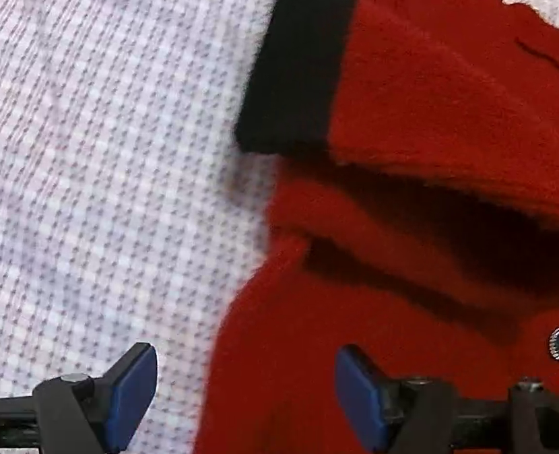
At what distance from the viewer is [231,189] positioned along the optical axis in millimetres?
246

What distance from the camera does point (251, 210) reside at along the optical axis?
0.25 m

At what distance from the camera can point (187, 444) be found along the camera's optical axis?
21.4 cm

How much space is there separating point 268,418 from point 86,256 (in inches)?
4.43

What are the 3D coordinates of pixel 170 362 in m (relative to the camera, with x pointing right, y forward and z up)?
(-0.049, 0.219, -0.061)

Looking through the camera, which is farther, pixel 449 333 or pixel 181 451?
pixel 449 333

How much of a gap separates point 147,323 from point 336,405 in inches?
3.88

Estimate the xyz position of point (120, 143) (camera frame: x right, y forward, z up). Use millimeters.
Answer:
(-77, 234, 41)

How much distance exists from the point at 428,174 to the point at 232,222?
96 millimetres

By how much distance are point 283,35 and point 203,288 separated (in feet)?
0.41

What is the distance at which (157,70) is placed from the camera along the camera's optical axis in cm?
24.7

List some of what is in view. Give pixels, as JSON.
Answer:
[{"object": "loose sleeve", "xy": [417, 85]}]

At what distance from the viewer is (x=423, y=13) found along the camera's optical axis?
0.29 meters

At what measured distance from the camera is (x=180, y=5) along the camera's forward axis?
0.26 meters

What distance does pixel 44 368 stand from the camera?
0.20 metres

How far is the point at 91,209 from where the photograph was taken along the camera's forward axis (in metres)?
0.22
